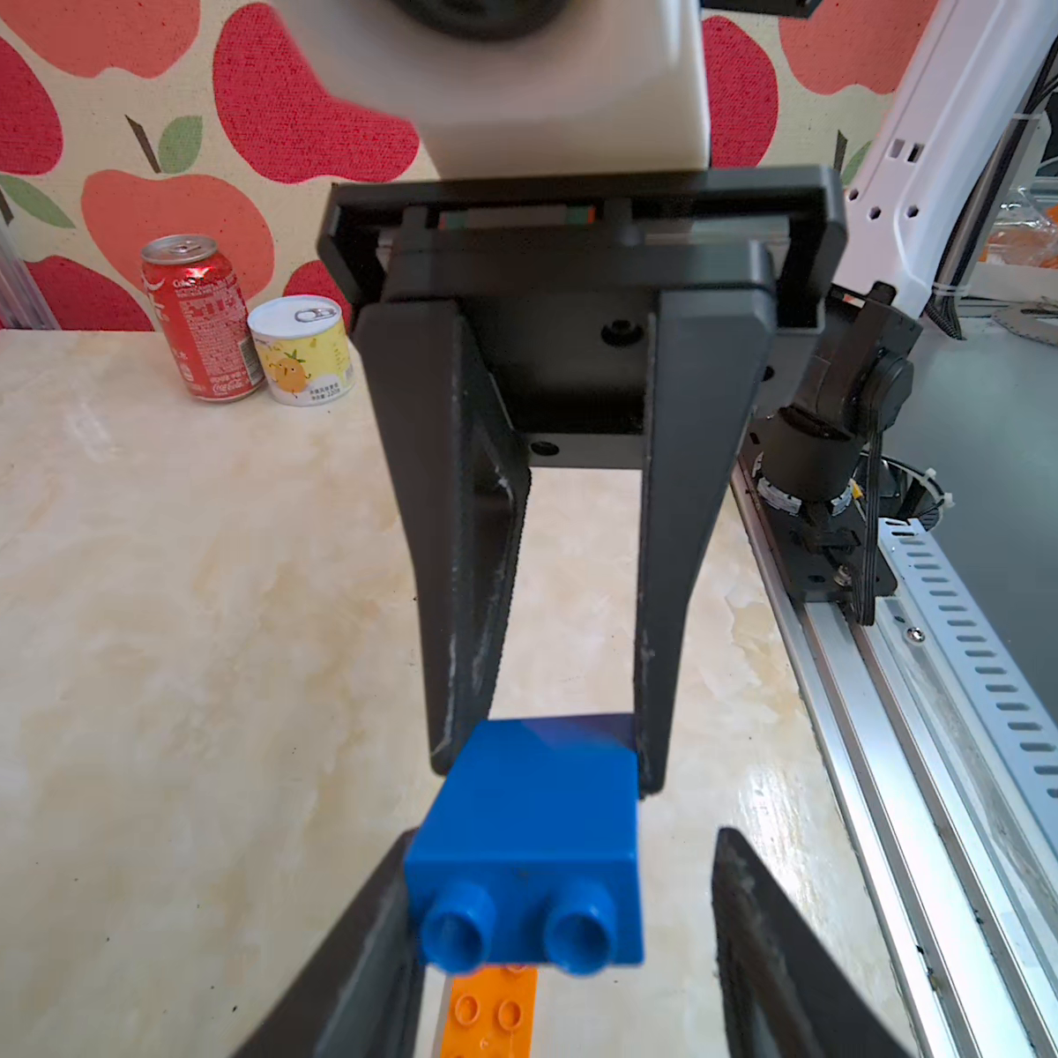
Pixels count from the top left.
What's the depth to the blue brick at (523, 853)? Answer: 0.079 m
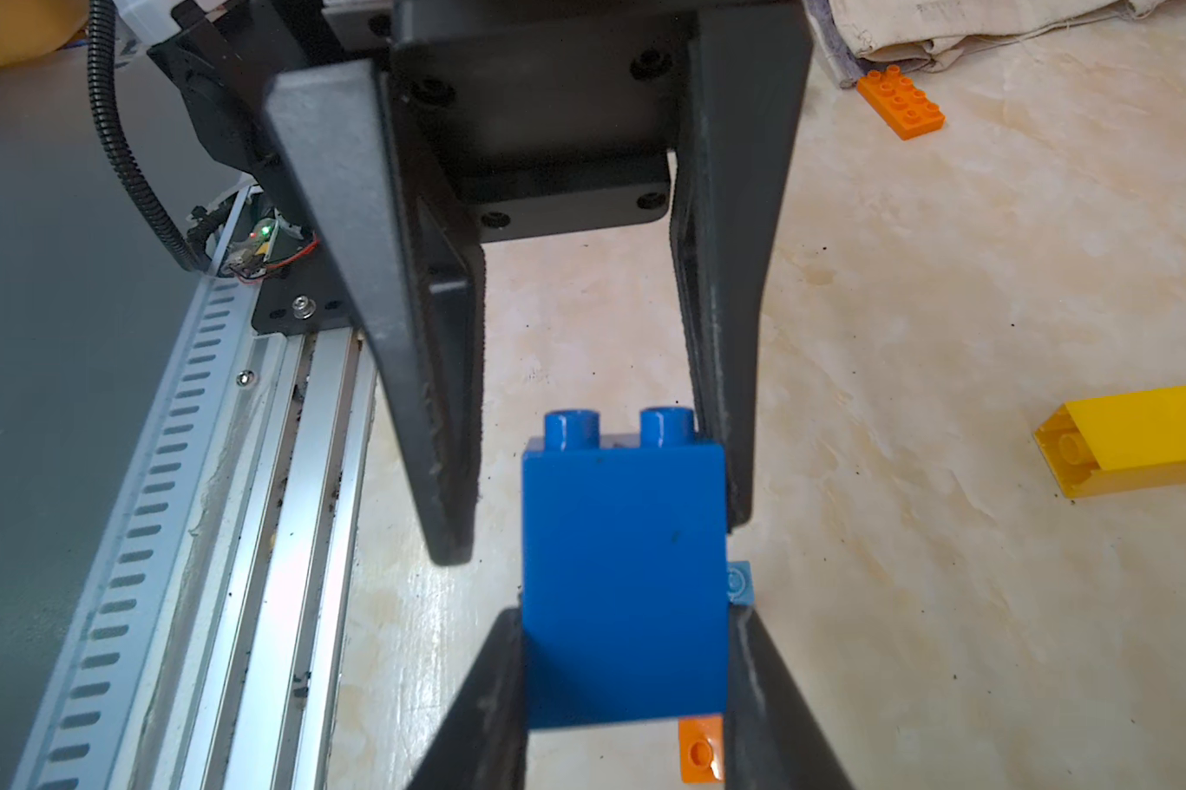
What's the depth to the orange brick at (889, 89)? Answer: 0.432 m
